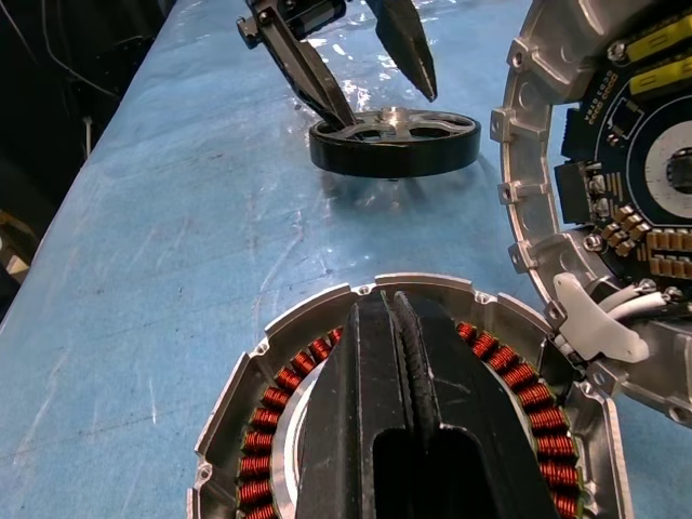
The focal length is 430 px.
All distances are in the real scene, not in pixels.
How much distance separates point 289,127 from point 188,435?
0.712 feet

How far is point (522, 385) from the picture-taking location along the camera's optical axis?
11.1 cm

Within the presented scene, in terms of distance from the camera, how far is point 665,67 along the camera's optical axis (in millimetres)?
76

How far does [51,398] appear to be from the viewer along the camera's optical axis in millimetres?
174

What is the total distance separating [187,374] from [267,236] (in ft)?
0.26

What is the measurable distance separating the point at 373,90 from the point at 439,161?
162mm

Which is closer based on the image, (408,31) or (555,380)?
(555,380)

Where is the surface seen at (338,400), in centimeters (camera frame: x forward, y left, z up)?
(6.4, 0.0, -2.1)

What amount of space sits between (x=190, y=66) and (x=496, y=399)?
0.49 m

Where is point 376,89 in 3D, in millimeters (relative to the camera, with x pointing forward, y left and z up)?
(316, -26, 128)

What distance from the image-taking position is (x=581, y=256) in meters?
0.10

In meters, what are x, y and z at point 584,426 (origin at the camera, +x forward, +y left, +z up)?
(0.101, -0.058, -0.039)

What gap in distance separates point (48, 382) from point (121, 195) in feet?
0.46

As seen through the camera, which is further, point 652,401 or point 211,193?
point 211,193

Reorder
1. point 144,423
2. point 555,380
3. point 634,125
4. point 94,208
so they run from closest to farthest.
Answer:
point 634,125 < point 555,380 < point 144,423 < point 94,208

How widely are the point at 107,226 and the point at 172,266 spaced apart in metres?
0.07

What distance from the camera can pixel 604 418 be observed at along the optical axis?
3.76 inches

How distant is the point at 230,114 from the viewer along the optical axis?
34.0 cm

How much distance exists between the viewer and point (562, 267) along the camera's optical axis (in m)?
0.10

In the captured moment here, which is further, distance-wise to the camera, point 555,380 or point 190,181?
point 190,181

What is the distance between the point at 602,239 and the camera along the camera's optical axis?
0.314 ft

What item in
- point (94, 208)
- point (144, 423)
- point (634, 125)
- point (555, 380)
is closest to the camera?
point (634, 125)

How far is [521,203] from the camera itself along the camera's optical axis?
113mm
